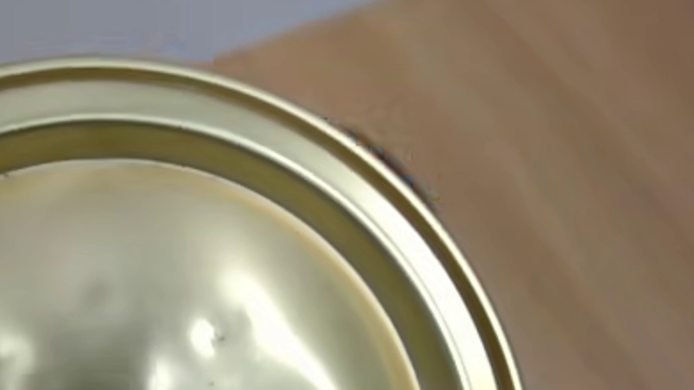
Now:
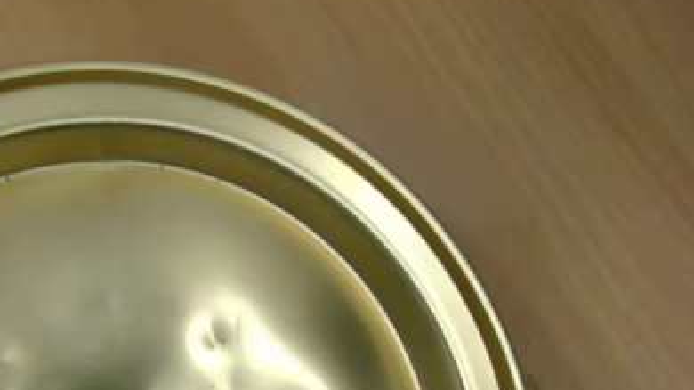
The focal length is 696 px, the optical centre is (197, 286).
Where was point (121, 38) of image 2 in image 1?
hidden
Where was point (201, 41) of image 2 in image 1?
hidden
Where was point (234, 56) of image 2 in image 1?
hidden
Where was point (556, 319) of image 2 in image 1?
out of view
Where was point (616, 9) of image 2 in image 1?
[551, 177]
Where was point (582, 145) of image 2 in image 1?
[525, 297]
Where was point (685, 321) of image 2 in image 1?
out of view
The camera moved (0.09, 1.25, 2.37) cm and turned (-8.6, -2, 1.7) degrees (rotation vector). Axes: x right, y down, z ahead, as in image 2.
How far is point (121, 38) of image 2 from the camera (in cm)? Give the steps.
Match in image 1: hidden, so can't triangulate
Estimated depth ~ 28.1 cm
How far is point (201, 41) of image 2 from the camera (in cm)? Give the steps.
Match in image 1: hidden, so can't triangulate
Estimated depth ~ 28.5 cm
